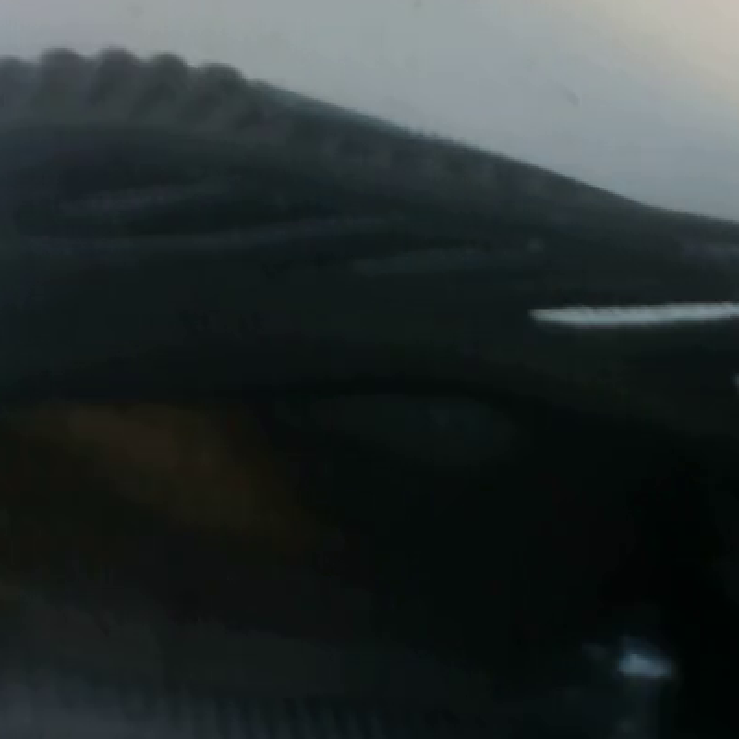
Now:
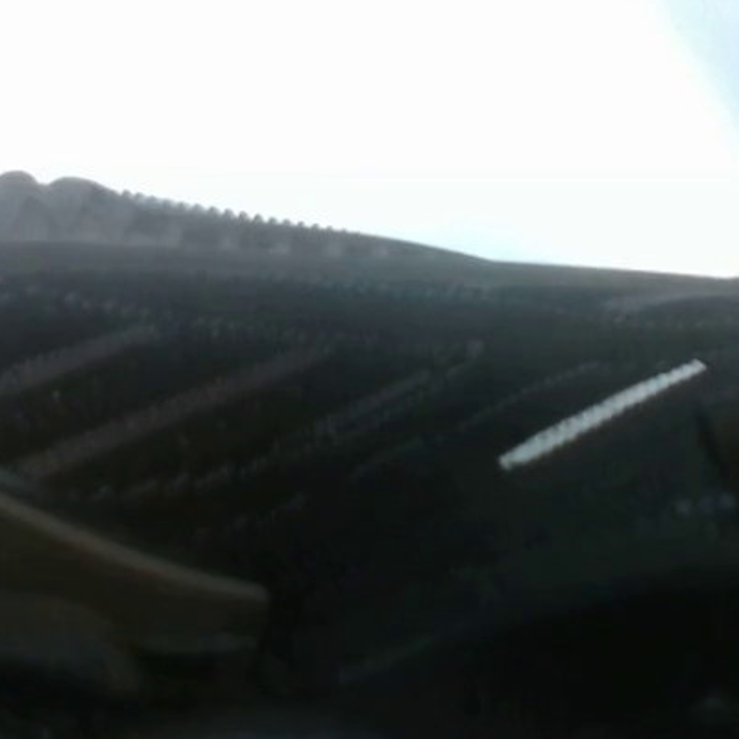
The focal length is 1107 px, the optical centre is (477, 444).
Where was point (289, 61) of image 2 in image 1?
out of view
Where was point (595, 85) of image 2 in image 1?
out of view
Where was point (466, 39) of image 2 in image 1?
out of view
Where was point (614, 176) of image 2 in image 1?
out of view
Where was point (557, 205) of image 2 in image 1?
out of view
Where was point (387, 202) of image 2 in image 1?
out of view
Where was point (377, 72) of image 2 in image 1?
out of view
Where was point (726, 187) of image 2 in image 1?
out of view
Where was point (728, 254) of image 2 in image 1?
out of view
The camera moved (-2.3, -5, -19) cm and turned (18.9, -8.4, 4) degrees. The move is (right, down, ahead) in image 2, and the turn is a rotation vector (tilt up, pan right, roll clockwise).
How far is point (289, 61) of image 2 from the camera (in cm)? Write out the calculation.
In image 1: out of view, so can't triangulate
Estimated depth ≈ 39.0 cm
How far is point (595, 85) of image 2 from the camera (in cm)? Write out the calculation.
In image 1: out of view, so can't triangulate
Estimated depth ≈ 36.9 cm
